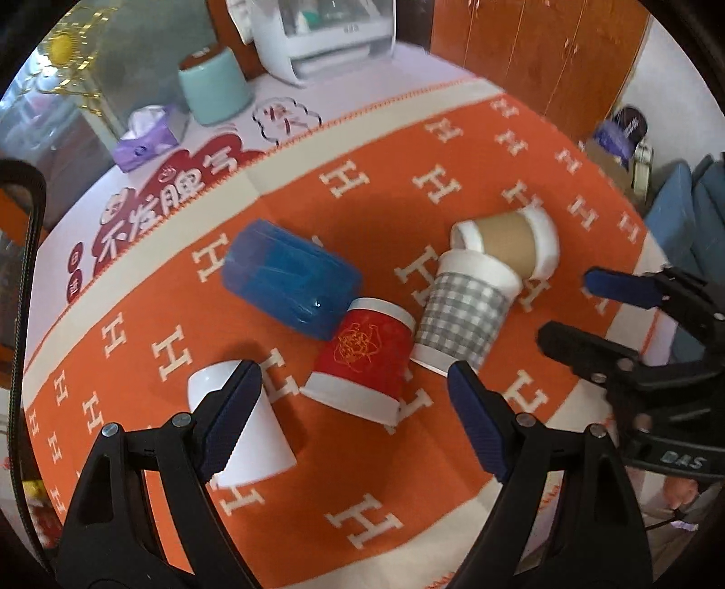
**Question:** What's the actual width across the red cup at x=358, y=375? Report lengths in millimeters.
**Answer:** 58 millimeters

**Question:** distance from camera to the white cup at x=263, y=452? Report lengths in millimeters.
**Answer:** 164 millimeters

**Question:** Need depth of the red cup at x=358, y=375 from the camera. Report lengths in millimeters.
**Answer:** 168 millimeters

